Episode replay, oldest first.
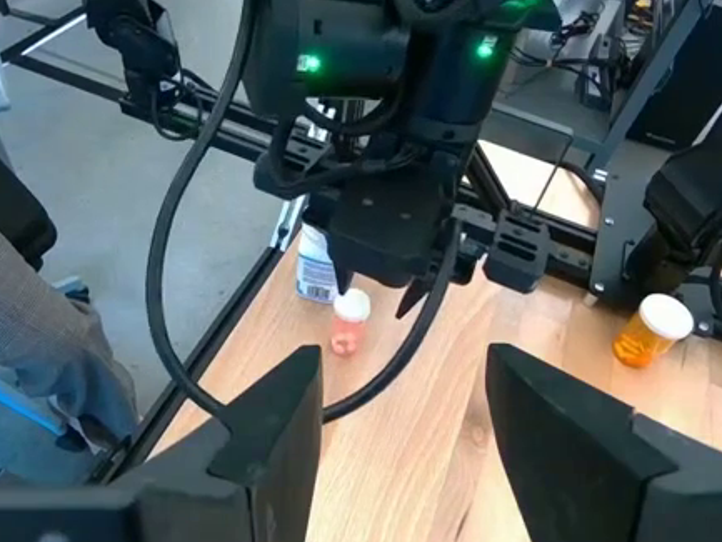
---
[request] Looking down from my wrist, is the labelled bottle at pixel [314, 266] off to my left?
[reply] yes
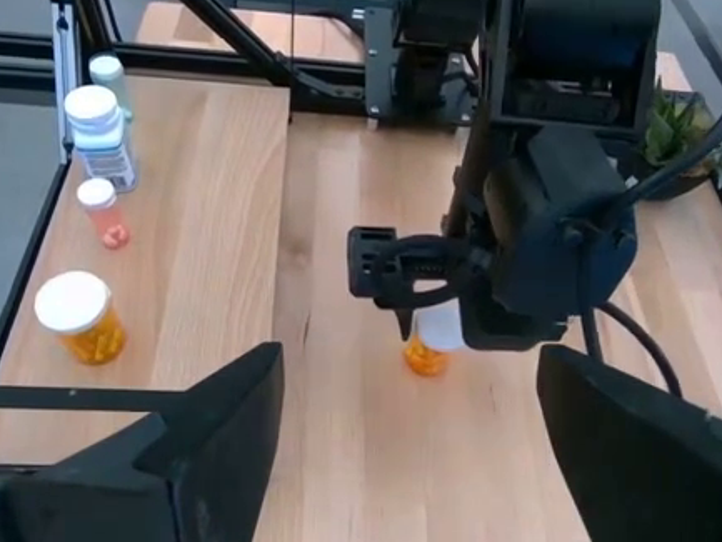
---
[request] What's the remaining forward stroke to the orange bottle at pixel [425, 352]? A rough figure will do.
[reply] about 0.31 m
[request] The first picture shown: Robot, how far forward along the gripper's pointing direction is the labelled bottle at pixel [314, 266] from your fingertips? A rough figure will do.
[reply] about 0.32 m
